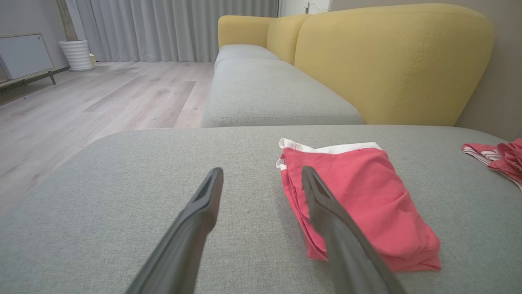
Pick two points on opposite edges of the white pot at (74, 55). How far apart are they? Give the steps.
Actual size ≈ 27.0 cm
Edge pixels: (66, 57), (88, 52)
Size in the image = √((88 − 66)² + (57 − 52)²) = 23 px
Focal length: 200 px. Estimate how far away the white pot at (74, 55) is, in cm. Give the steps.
Depth = focal length × actual size ÷ size in the image = 200 × 27.0 ÷ 23 = 234.8 cm
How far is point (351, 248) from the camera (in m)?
0.062
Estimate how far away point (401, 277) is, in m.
0.191
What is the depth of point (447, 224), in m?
0.240
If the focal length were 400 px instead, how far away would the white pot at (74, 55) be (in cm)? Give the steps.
Depth = focal length × actual size ÷ size in the image = 400 × 27.0 ÷ 23 = 469.6 cm
